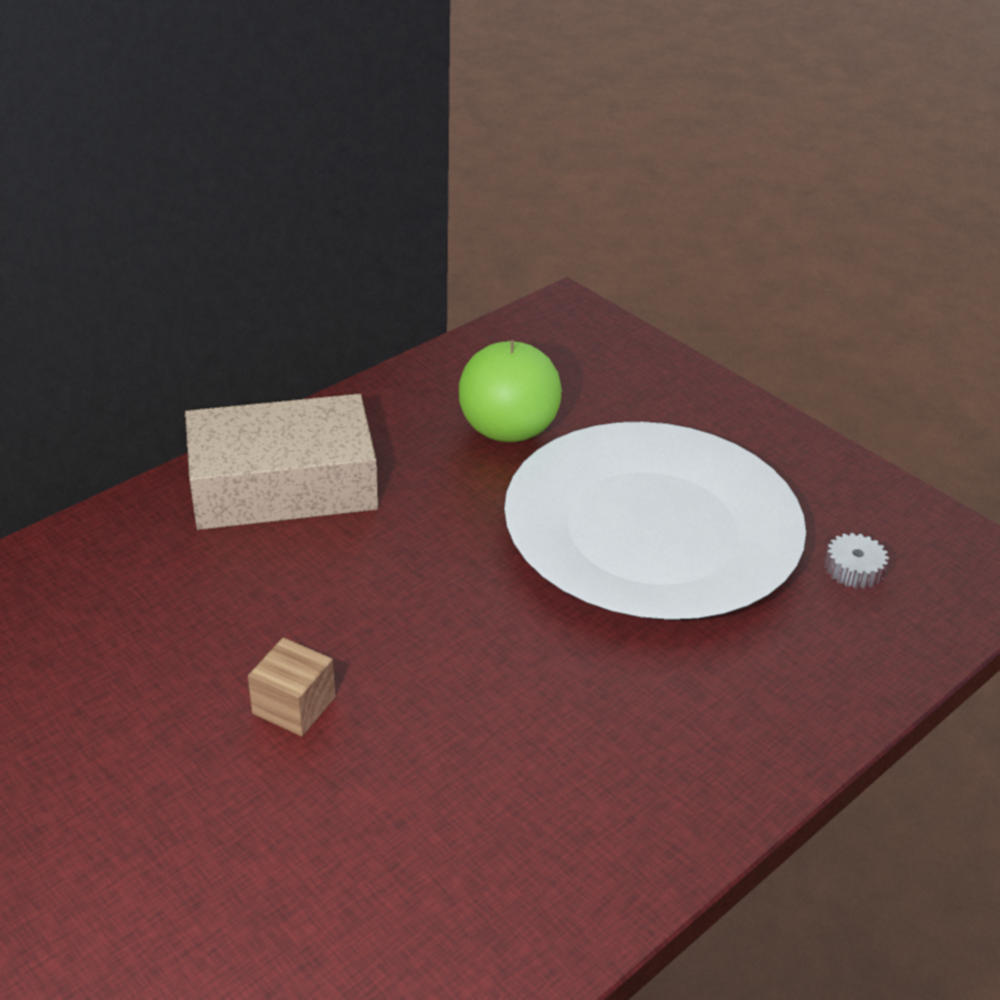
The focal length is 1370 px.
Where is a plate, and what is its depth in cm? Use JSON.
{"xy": [655, 520], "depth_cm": 99.3}
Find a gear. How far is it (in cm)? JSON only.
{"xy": [856, 561], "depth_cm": 95.0}
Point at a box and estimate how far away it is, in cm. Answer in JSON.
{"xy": [280, 461], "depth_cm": 96.2}
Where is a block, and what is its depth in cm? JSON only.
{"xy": [292, 686], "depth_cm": 81.6}
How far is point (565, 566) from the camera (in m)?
0.940
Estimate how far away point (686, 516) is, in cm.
99.7
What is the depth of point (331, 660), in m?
0.835
